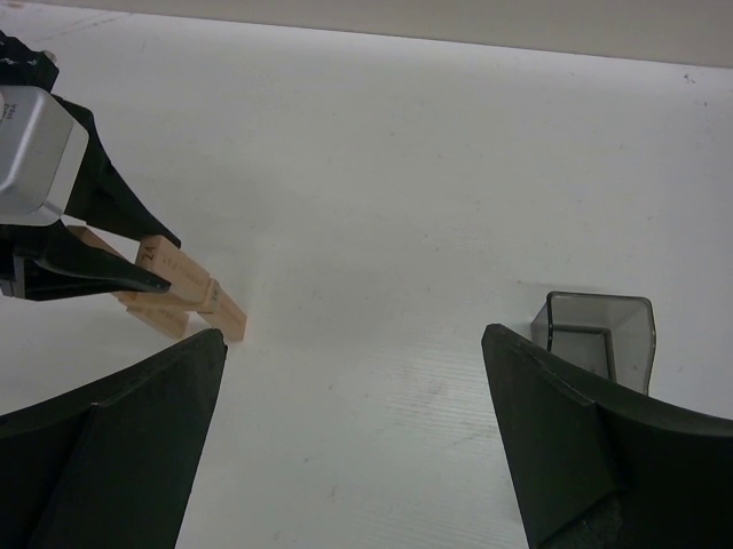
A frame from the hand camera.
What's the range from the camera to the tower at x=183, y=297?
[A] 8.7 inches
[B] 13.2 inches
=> [B]
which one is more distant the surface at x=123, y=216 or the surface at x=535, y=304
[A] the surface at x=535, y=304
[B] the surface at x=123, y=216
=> [A]
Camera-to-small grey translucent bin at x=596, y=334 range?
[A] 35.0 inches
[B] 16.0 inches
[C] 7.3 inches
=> [B]
